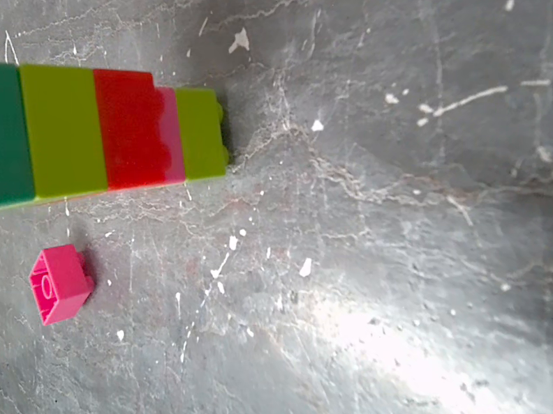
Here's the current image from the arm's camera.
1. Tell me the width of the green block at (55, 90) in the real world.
1.9cm.
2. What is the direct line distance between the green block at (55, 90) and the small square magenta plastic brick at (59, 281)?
17.0cm.
